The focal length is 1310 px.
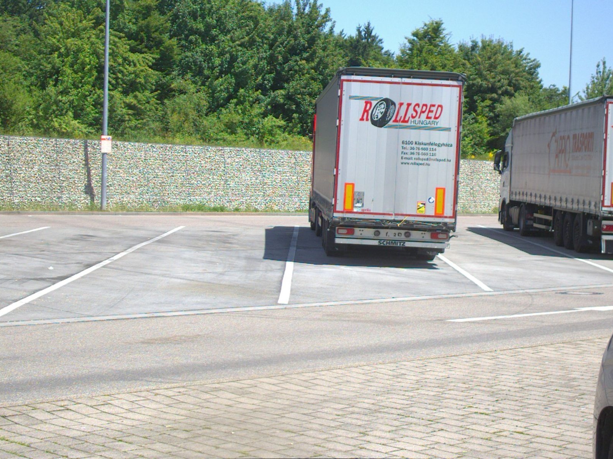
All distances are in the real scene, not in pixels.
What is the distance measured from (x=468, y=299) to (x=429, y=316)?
3275 mm

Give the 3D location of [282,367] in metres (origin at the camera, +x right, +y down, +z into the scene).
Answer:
(-0.21, 1.21, 11.53)

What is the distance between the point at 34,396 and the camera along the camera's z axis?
962cm

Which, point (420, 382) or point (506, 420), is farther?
point (420, 382)

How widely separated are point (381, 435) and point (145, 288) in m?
12.9

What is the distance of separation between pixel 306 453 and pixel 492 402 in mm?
2298

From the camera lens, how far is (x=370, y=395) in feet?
30.3

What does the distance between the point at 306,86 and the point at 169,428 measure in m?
51.3

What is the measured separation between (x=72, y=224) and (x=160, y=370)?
1085 inches

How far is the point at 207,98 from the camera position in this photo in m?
54.1

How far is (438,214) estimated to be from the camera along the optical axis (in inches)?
1053

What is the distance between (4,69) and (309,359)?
38.9 metres

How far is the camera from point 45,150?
46.9 metres

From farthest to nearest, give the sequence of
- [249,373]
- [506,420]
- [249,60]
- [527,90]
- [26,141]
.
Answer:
1. [527,90]
2. [249,60]
3. [26,141]
4. [249,373]
5. [506,420]

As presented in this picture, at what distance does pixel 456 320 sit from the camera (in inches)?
655

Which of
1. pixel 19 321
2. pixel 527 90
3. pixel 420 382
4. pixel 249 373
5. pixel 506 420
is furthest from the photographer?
pixel 527 90

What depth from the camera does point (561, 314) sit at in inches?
701

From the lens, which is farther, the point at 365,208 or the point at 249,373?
the point at 365,208

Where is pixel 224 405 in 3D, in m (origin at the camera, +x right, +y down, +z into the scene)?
(-0.54, 1.17, 8.74)

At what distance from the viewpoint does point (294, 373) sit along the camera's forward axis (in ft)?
36.2

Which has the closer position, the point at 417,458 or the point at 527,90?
the point at 417,458

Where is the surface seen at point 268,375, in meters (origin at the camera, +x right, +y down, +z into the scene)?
(-0.32, 1.22, 10.98)

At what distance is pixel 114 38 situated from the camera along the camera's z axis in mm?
52701
